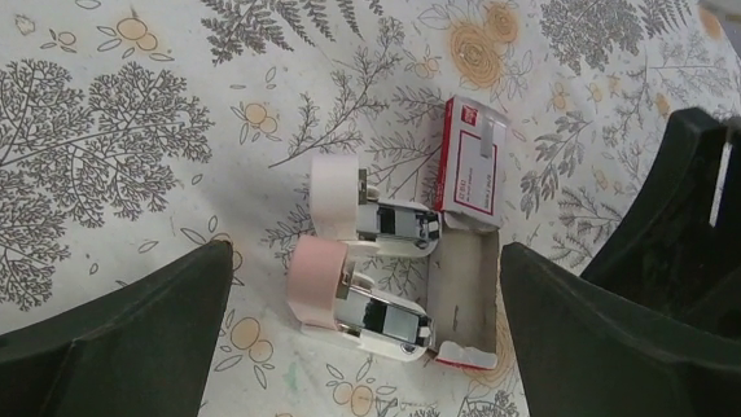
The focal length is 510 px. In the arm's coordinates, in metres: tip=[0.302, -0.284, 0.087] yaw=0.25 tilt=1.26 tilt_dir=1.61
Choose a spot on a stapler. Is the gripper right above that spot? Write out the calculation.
Stapler: pixel (318, 275)
Where the gripper would land: (346, 256)
Error right in the picture ≈ -0.007 m
Error up in the picture ≈ -0.007 m
Picture right, in the arm's axes = (cos(yaw), sin(yaw)) = (cos(0.25), sin(0.25)) = (0.969, 0.247)
Picture up, in the arm's axes = (-sin(yaw), cos(yaw)) = (-0.247, 0.969)
Move = error right * picture right + error up * picture up = -0.007 * (0.969, 0.247) + (-0.007) * (-0.247, 0.969) = (-0.005, -0.009) m
Goal = tip + move = (0.302, -0.284) + (-0.005, -0.009) = (0.297, -0.293) m
Length of the move = sqrt((-0.005)^2 + (-0.009)^2) = 0.010 m
Lined up (within 0.02 m)? 0.010 < 0.02, so yes
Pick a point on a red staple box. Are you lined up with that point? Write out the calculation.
Red staple box: pixel (470, 158)
Where the gripper would land: (346, 256)
Error right in the picture ≈ 0.103 m
Error up in the picture ≈ 0.071 m
Picture right, in the arm's axes = (cos(yaw), sin(yaw)) = (cos(0.25), sin(0.25)) = (0.969, 0.247)
Picture up, in the arm's axes = (-sin(yaw), cos(yaw)) = (-0.247, 0.969)
Move = error right * picture right + error up * picture up = 0.103 * (0.969, 0.247) + 0.071 * (-0.247, 0.969) = (0.082, 0.094) m
Goal = tip + move = (0.302, -0.284) + (0.082, 0.094) = (0.384, -0.190) m
Length of the move = sqrt(0.082^2 + 0.094^2) = 0.125 m
Lined up (within 0.02 m)? 0.125 >= 0.02, so no
